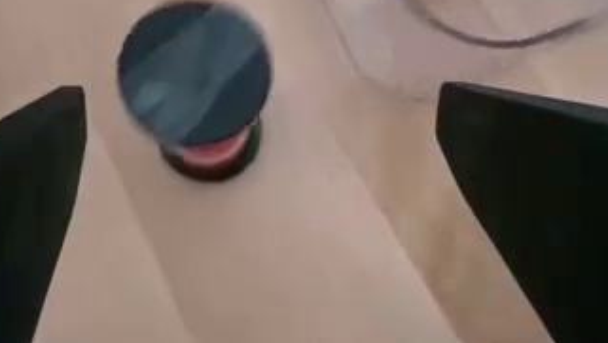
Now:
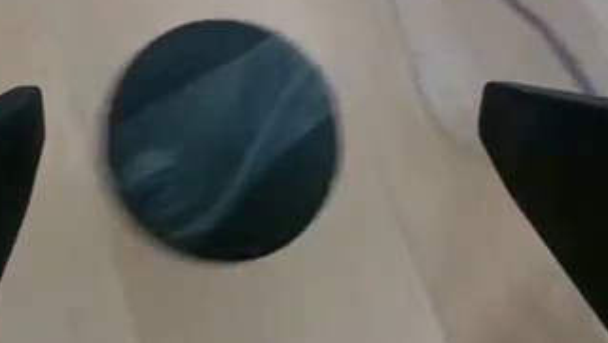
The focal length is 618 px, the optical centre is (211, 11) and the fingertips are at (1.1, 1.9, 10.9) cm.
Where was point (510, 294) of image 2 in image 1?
[442, 197]
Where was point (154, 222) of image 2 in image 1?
[158, 129]
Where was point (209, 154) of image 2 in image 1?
[186, 84]
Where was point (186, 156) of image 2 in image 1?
[171, 86]
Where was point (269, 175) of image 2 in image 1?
[227, 88]
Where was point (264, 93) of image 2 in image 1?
[216, 39]
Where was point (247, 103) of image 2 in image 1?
[206, 47]
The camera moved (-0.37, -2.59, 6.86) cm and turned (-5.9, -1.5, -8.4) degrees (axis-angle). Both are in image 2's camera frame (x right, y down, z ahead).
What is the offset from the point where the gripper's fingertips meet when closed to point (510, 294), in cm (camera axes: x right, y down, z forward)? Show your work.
Match in image 1: (442, 197)
Lens distortion: small
Without the rotation = (442, 197) rotated by (5.9, 1.5, 8.4) degrees = (429, 163)
Shift in y = 163 - 294 = -131 px
Pixels from centre = 163 - 11 = 152 px
Depth = (focal length * move down - pixels from centre * move ahead) / shift = (618 * (-2.59) - 152 * 6.86) / (-131) = (-1600.62 - 1042.72) / (-131) = -2643.34 / (-131) = 20.2 cm
Right of the camera: about 9.9 cm
Down from the camera: about 9.4 cm
From the fingertips = (right, down, depth) - fingertips = (9.9, 9.4, 20.2) - (1.1, 1.9, 10.9) = (8.8, 7.5, 9.3) cm
Between the fingers? no
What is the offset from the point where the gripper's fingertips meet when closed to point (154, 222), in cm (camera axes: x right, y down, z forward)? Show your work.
Match in image 1: (158, 129)
Lens distortion: small
Without the rotation = (158, 129) rotated by (5.9, 1.5, 8.4) degrees = (163, 56)
Shift in y = 56 - 222 = -166 px
Pixels from centre = 56 - 11 = 45 px
Depth = (focal length * move down - pixels from centre * move ahead) / shift = (618 * (-2.59) - 45 * 6.86) / (-166) = (-1600.62 - 308.7) / (-166) = -1909.32 / (-166) = 11.5 cm
Right of the camera = (x - centre x) * depth / focal length = (154 - 211) * 11.5 / 618 = -1.1 cm
Down from the camera = (y - centre y) * depth / focal length = (222 - 11) * 11.5 / 618 = 3.9 cm
From the fingertips = (right, down, depth) - fingertips = (-1.1, 3.9, 11.5) - (1.1, 1.9, 10.9) = (-2.2, 2.0, 0.6) cm
Between the fingers? no
